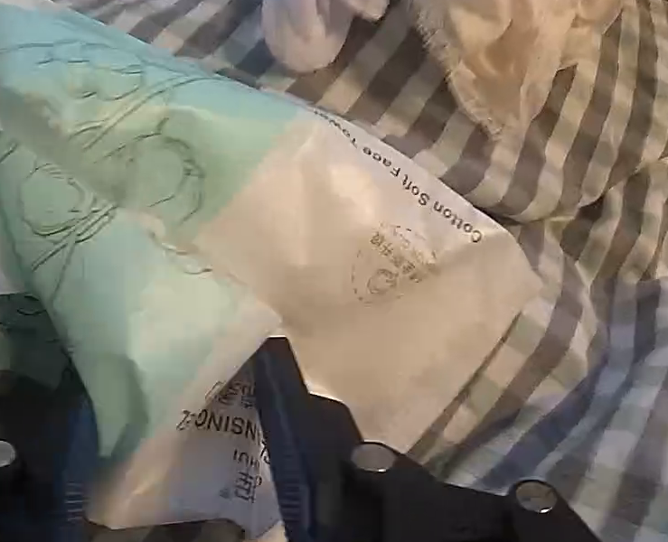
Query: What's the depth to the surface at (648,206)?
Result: About 18.8 cm.
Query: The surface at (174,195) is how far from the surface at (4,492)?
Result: About 5.9 cm.
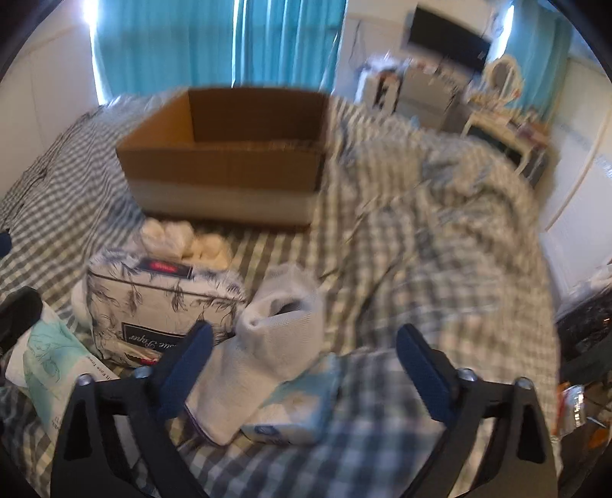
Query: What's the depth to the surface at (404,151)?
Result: About 33.6 cm.
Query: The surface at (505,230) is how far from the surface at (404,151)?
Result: About 20.3 cm.
